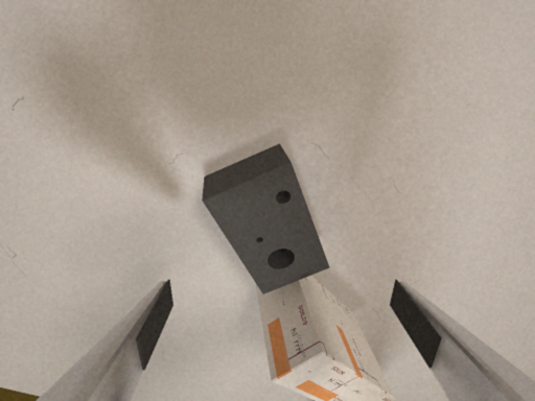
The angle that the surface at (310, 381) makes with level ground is 0°.
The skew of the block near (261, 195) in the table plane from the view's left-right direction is 69°.
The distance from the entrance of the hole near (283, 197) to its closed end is 0.9 centimeters.
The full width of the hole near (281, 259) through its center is 1.8 centimeters.
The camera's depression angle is 57°.
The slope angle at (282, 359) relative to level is 90°.
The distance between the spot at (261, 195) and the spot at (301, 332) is 8.9 centimeters.
